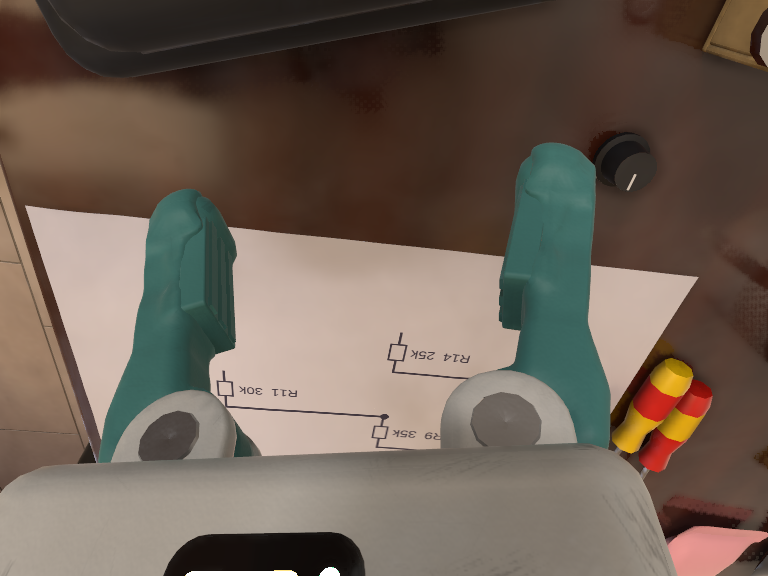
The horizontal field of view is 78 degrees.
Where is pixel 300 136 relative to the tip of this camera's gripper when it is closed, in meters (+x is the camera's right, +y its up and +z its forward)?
(-0.034, 0.048, 0.097)

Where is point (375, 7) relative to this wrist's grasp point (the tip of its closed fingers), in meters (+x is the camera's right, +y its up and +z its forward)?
(0.002, 0.053, 0.005)

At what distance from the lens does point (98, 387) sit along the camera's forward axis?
30.8cm

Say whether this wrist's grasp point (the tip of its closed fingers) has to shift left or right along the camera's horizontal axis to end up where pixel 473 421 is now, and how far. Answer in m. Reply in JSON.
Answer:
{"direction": "right", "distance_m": 0.017}

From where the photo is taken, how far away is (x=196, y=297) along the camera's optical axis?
0.095 m

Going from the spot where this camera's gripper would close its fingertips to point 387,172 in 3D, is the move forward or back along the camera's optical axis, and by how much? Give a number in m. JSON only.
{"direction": "forward", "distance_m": 0.108}

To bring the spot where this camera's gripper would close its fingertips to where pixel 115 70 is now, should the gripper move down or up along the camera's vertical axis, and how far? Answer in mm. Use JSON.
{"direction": "up", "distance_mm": 53}

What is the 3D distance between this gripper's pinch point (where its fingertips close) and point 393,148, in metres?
0.111

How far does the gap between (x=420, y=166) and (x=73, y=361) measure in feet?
0.800

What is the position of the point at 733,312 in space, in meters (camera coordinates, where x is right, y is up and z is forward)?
(0.213, -0.015, 0.289)

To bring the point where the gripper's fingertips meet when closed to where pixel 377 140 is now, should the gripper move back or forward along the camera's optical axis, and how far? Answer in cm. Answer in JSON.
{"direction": "forward", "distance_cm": 9.9}

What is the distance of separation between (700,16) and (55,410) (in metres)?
1.724

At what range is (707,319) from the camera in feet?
0.958

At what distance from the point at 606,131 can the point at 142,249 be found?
0.238m

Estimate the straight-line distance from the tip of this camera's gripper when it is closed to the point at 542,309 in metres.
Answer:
0.057

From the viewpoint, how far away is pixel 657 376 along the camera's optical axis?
11.95 inches

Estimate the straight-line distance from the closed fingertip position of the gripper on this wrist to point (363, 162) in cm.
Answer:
11.2

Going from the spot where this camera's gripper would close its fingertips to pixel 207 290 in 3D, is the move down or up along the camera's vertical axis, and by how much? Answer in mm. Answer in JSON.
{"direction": "down", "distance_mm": 22}

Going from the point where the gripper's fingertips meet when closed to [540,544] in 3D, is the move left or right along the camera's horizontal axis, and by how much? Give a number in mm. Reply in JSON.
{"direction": "right", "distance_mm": 18}

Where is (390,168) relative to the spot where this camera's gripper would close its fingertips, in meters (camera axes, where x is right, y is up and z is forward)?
(0.008, 0.036, 0.107)
